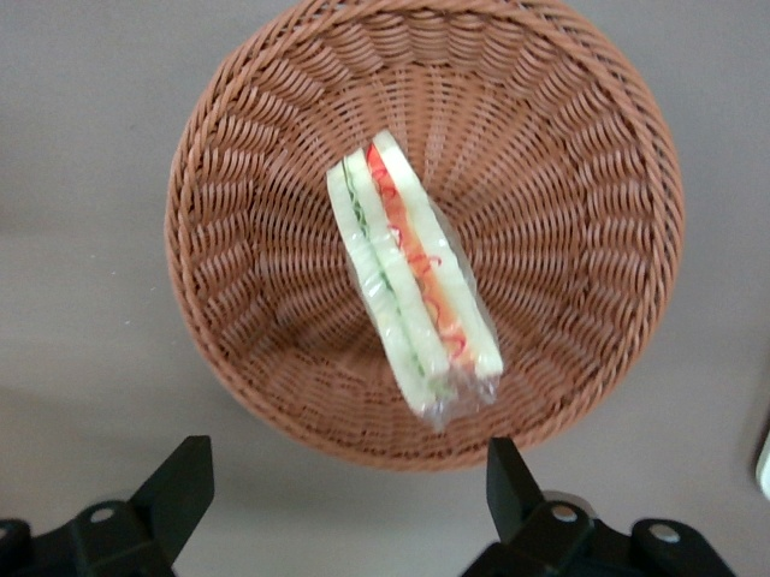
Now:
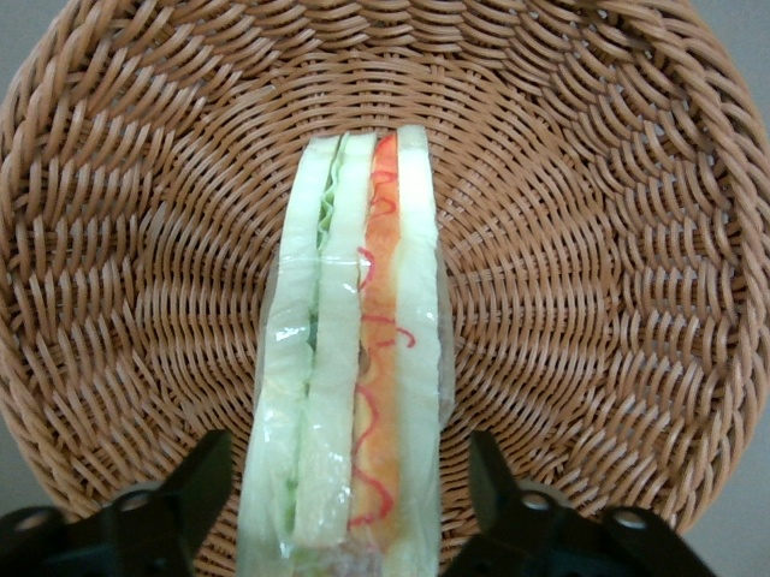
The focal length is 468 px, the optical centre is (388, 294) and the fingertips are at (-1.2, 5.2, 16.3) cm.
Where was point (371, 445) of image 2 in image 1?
[443, 322]
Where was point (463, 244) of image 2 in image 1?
[449, 183]
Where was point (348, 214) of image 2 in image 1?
[372, 208]
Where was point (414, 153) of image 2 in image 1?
[390, 150]
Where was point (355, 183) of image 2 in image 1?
[366, 186]
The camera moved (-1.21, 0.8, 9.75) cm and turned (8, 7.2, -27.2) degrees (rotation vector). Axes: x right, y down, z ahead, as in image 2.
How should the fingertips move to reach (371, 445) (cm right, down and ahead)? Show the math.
Match in image 1: (443, 322)
Lens distortion: small
Corrected for the turn = (443, 322) rotated by (-8, -7.2, 27.2) degrees = (352, 395)
Shift in y = 395 - 445 = -50 px
Pixels from centre = 395 - 294 = 101 px
Depth = (focal length * move down - pixels from centre * move ahead) / shift = (468 * 0.8 - 101 * 9.75) / (-50) = (374.4 - 984.75) / (-50) = -610.35 / (-50) = 12.2 cm
Right of the camera = (x - centre x) * depth / focal length = (371 - 388) * 12.2 / 468 = -0.4 cm
Down from the camera = (y - centre y) * depth / focal length = (445 - 294) * 12.2 / 468 = 3.9 cm
Offset = (right, down, depth) - fingertips = (-0.4, 3.9, 12.2) - (-1.2, 5.2, 16.3) = (0.8, -1.3, -4.1) cm
Would the fingertips close on that exact spot? no
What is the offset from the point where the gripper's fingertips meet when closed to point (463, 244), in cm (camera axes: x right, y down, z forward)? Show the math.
Match in image 1: (449, 183)
Lens distortion: small
Corrected for the turn = (449, 183) rotated by (-8, -7.2, 27.2) degrees = (419, 274)
Shift in x = 419 - 463 = -44 px
Pixels from centre = 419 - 388 = 31 px
Depth = (focal length * move right - pixels from centre * move ahead) / shift = (468 * (-1.21) - 31 * 9.75) / (-44) = (-566.28 - 302.25) / (-44) = -868.53 / (-44) = 19.7 cm
Right of the camera = (x - centre x) * depth / focal length = (463 - 388) * 19.7 / 468 = 3.2 cm
Down from the camera = (y - centre y) * depth / focal length = (244 - 294) * 19.7 / 468 = -2.1 cm
Offset = (right, down, depth) - fingertips = (3.2, -2.1, 19.7) - (-1.2, 5.2, 16.3) = (4.4, -7.3, 3.4) cm
Would the fingertips close on that exact spot? no
